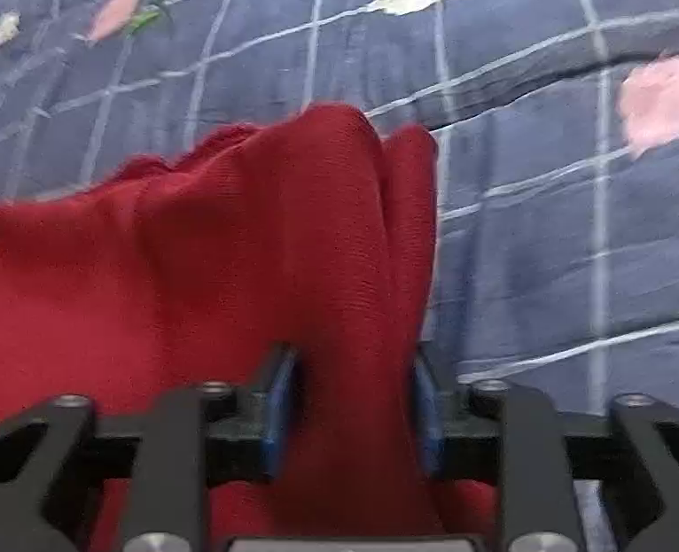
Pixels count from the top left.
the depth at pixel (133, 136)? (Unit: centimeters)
34 centimeters
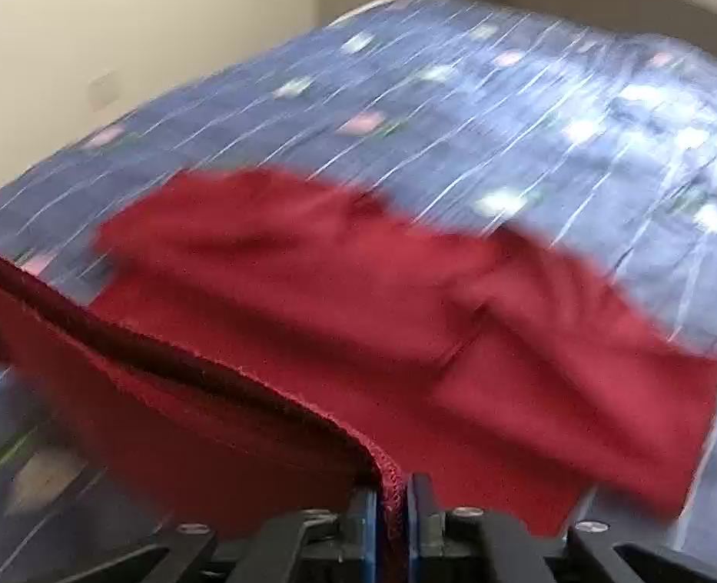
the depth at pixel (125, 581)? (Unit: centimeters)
7 centimeters
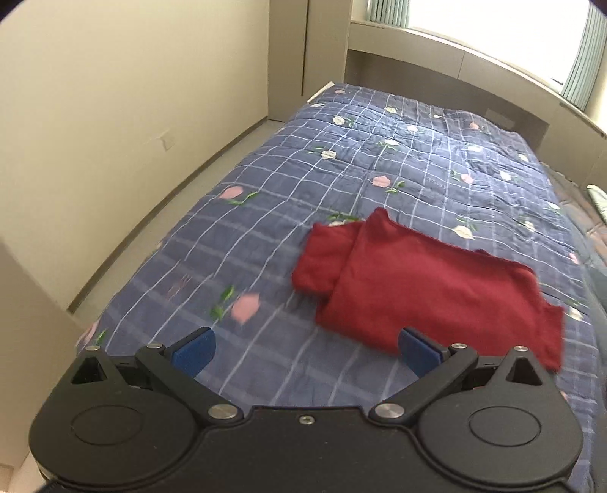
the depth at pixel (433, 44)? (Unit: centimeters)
116 centimeters
